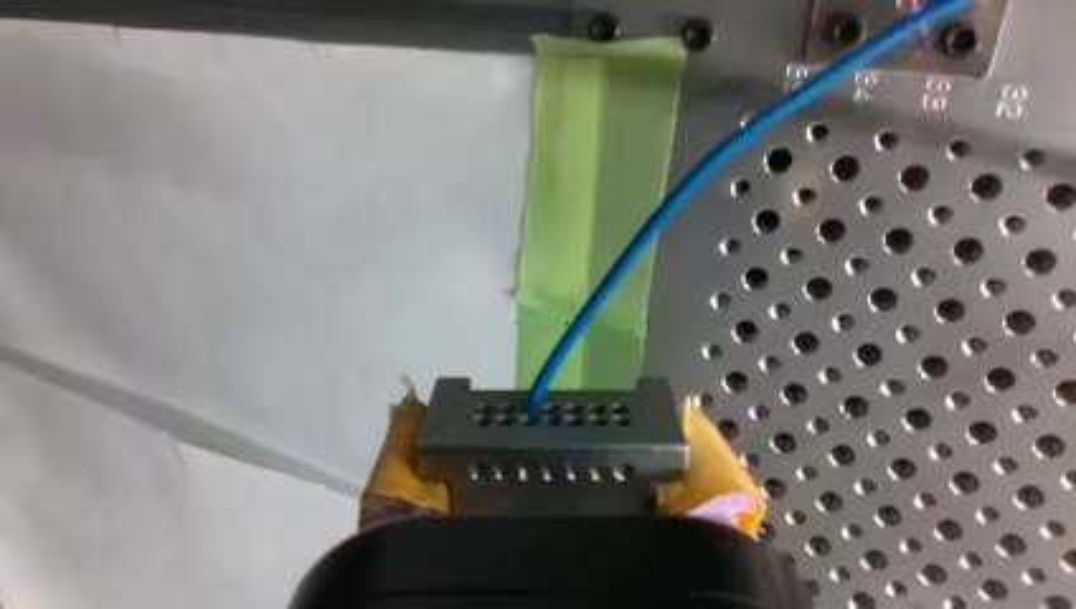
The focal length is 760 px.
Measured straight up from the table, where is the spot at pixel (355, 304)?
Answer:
roughly 0.000 m
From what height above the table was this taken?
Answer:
roughly 0.257 m
